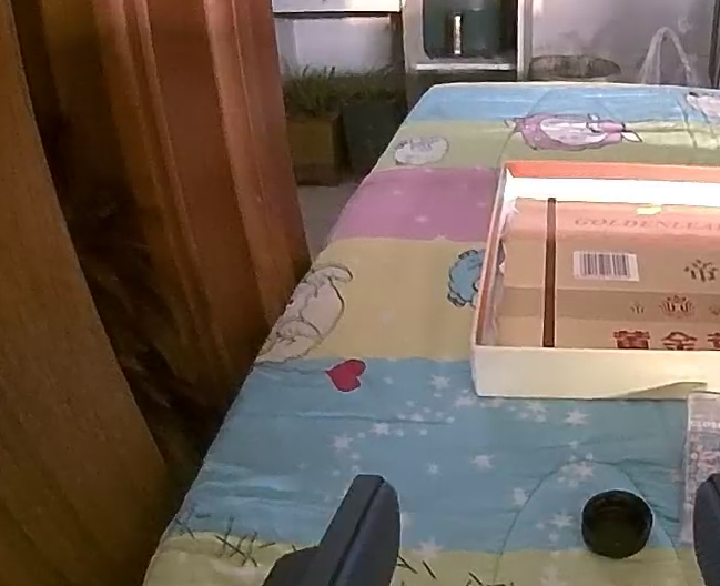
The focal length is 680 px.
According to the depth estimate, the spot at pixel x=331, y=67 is eighty-three inches from the camera.
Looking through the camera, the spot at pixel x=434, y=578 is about ten inches away.
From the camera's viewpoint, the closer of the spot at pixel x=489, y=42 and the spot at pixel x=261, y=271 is the spot at pixel x=261, y=271.
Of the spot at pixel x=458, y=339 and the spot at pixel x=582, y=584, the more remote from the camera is the spot at pixel x=458, y=339.
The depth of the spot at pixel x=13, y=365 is nine inches.
